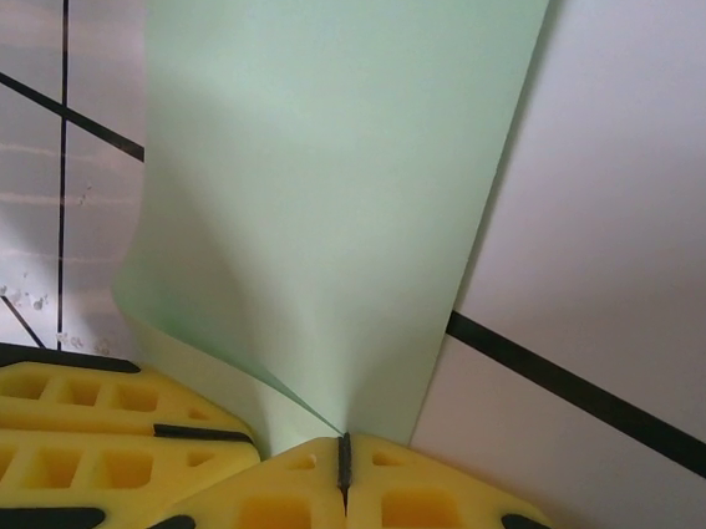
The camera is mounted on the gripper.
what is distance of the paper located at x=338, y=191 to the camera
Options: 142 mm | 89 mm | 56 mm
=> 89 mm
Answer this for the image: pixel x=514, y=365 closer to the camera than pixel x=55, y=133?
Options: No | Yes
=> Yes
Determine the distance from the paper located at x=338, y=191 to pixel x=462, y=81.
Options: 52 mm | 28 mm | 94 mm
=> 28 mm
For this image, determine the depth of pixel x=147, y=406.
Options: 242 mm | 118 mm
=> 118 mm
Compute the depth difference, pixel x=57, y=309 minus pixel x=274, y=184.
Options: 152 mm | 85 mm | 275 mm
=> 85 mm
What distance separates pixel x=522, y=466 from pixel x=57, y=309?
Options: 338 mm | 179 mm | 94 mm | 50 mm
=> 179 mm
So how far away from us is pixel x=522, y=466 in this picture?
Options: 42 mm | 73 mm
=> 73 mm
